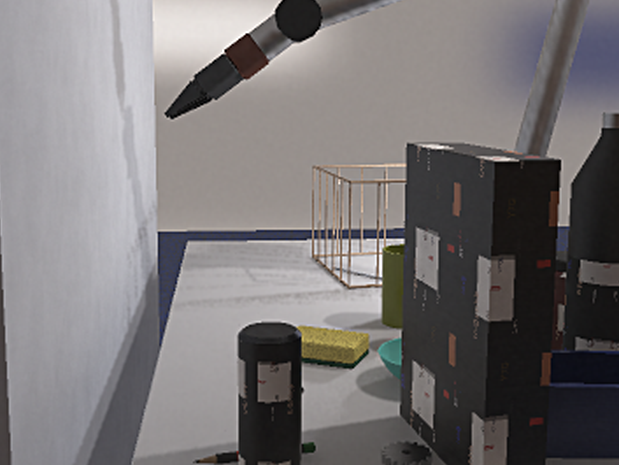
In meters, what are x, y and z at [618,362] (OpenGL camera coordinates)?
(0.317, -0.133, -0.821)

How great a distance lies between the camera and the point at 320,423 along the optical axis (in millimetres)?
822

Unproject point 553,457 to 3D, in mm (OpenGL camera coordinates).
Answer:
(224, -206, -742)

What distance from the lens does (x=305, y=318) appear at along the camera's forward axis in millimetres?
1186

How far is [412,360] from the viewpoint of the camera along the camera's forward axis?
79.8 centimetres

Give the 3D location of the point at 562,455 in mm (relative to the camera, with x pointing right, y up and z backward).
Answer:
(232, -204, -741)

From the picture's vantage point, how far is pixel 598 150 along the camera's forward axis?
2.779ft

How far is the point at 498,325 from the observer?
2.099 ft

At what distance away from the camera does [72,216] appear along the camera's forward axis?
806mm

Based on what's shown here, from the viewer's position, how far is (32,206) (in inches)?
25.27

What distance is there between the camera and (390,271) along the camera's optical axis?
113.1 centimetres

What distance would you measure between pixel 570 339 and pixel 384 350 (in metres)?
0.212

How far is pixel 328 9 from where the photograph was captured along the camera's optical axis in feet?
3.839
